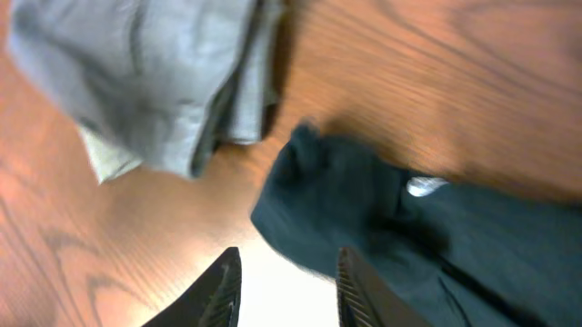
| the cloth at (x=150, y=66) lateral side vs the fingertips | left |
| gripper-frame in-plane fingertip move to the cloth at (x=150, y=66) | 14 cm left, 4 cm up |
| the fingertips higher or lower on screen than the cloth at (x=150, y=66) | lower |
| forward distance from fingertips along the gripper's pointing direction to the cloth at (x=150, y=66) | 22 cm |
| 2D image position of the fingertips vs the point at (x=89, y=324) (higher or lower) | higher |
